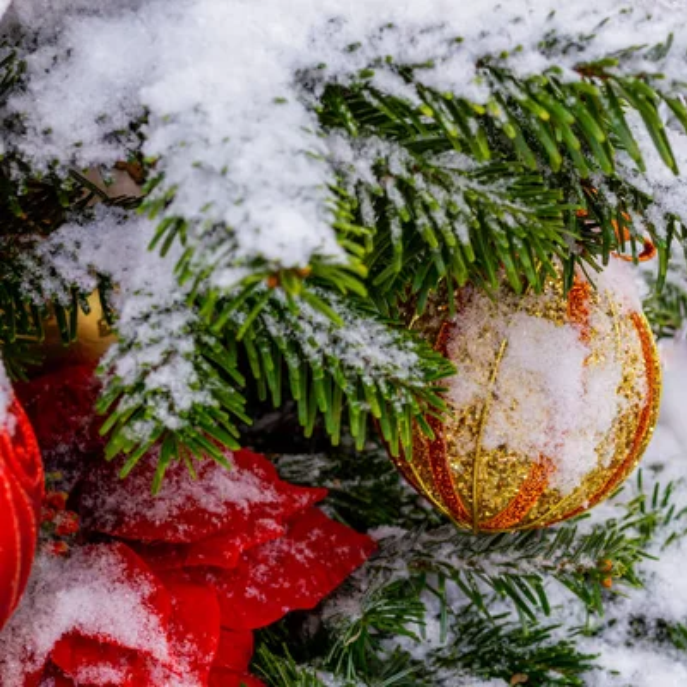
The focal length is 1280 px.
- Hey, how wide's the round ornament ball at (536, 402)? I need it in inches. No need to be exact.
- 3 inches
